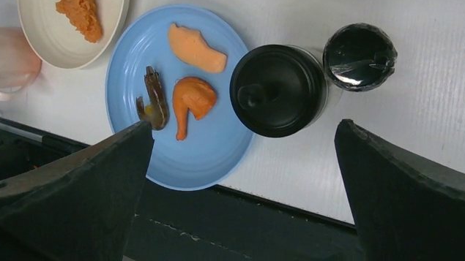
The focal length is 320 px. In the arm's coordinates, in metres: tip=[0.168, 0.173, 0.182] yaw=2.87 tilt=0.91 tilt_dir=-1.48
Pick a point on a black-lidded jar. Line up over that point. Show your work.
Black-lidded jar: pixel (279, 87)
Where the gripper would land: (282, 111)
Offset right in the image ≈ -0.001 m
Offset up in the image ≈ 0.015 m
Image right, in the arm's axes = (cos(yaw), sin(yaw)) = (cos(2.87), sin(2.87)) = (-0.963, 0.268)
Image up, in the arm's axes = (-sin(yaw), cos(yaw)) = (-0.268, -0.963)
Move = offset right × image right + offset up × image up = -0.001 × (-0.963, 0.268) + 0.015 × (-0.268, -0.963) = (-0.003, -0.015) m
Target = tip + move = (0.168, 0.173) + (-0.003, -0.015) = (0.165, 0.158) m
Length of the move = √((-0.003)² + (-0.015)²) = 0.015 m
Lined up to begin with (within 0.02 m)? 0.015 < 0.02, so yes
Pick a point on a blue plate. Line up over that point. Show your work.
Blue plate: pixel (192, 162)
Where the gripper would land: (282, 111)
Offset right in the image ≈ -0.138 m
Offset up in the image ≈ -0.077 m
Image right, in the arm's axes = (cos(yaw), sin(yaw)) = (cos(2.87), sin(2.87)) = (-0.963, 0.268)
Image up, in the arm's axes = (-sin(yaw), cos(yaw)) = (-0.268, -0.963)
Move = offset right × image right + offset up × image up = -0.138 × (-0.963, 0.268) + (-0.077) × (-0.268, -0.963) = (0.154, 0.037) m
Target = tip + move = (0.168, 0.173) + (0.154, 0.037) = (0.322, 0.210) m
Length of the move = √(0.154² + 0.037²) = 0.158 m
Lined up to begin with (within 0.02 m)? 0.158 ≥ 0.02, so no
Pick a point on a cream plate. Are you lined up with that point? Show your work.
Cream plate: pixel (57, 42)
Where the gripper would land: (282, 111)
Offset right in the image ≈ -0.361 m
Offset up in the image ≈ 0.068 m
Image right, in the arm's axes = (cos(yaw), sin(yaw)) = (cos(2.87), sin(2.87)) = (-0.963, 0.268)
Image up, in the arm's axes = (-sin(yaw), cos(yaw)) = (-0.268, -0.963)
Move = offset right × image right + offset up × image up = -0.361 × (-0.963, 0.268) + 0.068 × (-0.268, -0.963) = (0.329, -0.162) m
Target = tip + move = (0.168, 0.173) + (0.329, -0.162) = (0.497, 0.011) m
Length of the move = √(0.329² + (-0.162)²) = 0.367 m
Lined up (within 0.02 m)? 0.367 ≥ 0.02, so no
